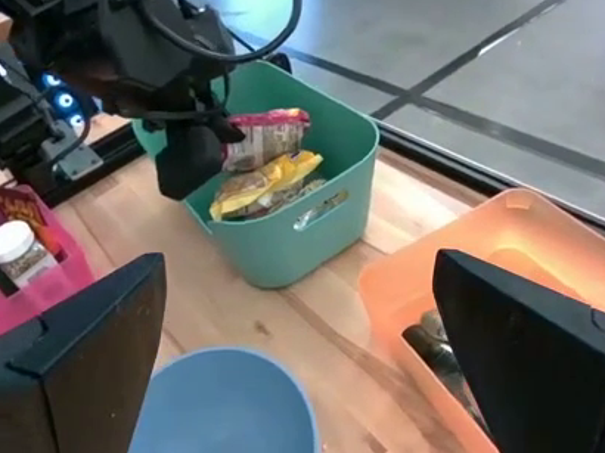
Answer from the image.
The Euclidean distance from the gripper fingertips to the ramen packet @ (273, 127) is 0.395 m.
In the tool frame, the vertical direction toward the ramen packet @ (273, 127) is down.
